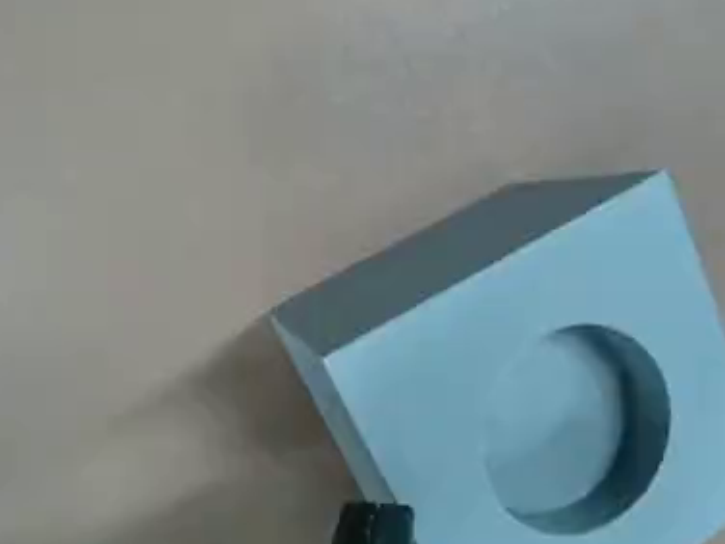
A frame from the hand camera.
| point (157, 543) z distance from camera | 22 centimeters |
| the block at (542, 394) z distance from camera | 18 centimeters |
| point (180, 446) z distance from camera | 22 centimeters |
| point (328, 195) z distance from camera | 23 centimeters |
